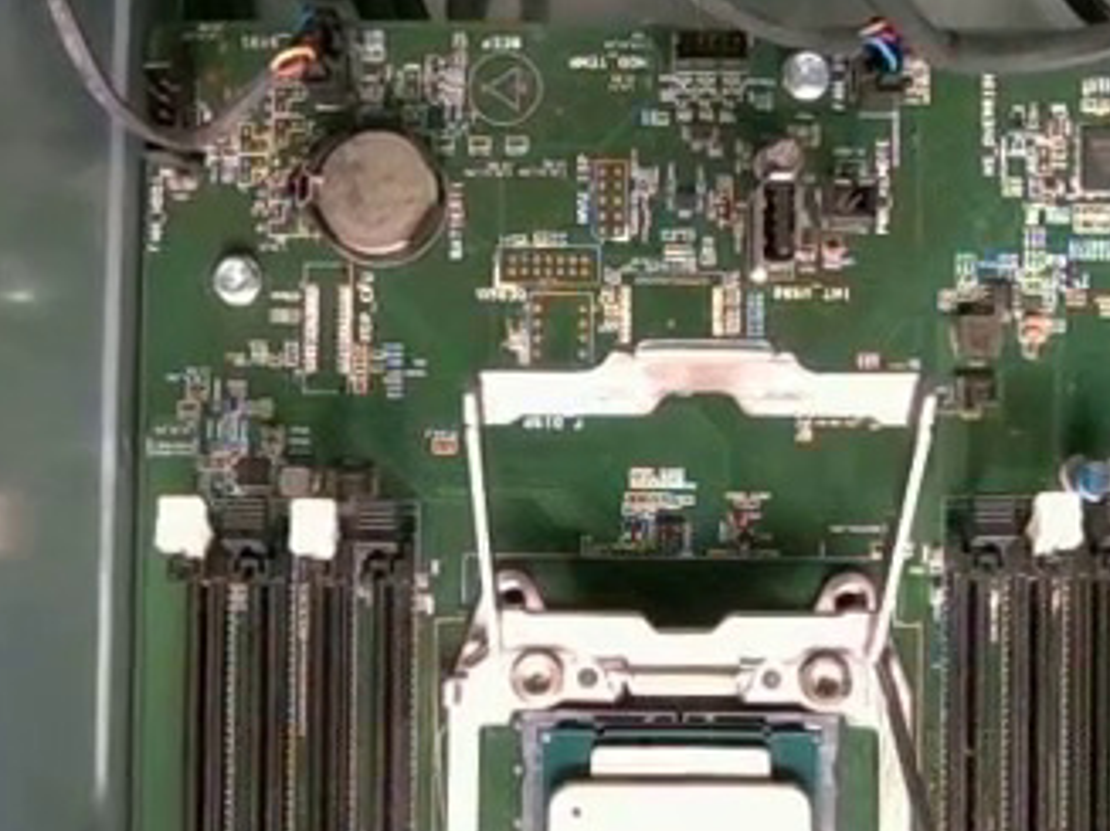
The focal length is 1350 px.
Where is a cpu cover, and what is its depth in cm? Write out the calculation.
Position in the image: (700, 388)
Edge pixels: (480, 383), (914, 387)
Size in the image = √((914 − 480)² + (387 − 383)²) = 434 px
True size ≈ 7.1 cm
Depth = focal length × true size / size in the image = 1350 × 7.1 / 434 = 22.1 cm
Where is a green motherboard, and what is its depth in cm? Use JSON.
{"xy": [667, 195], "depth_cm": 22.4}
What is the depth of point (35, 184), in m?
0.191
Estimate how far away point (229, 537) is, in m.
0.208
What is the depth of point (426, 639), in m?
0.222
